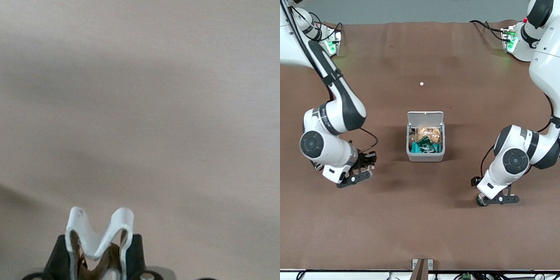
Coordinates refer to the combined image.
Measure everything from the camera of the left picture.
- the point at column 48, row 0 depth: 0.234m
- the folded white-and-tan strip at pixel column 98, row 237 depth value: 0.152m
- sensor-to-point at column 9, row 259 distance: 0.281m
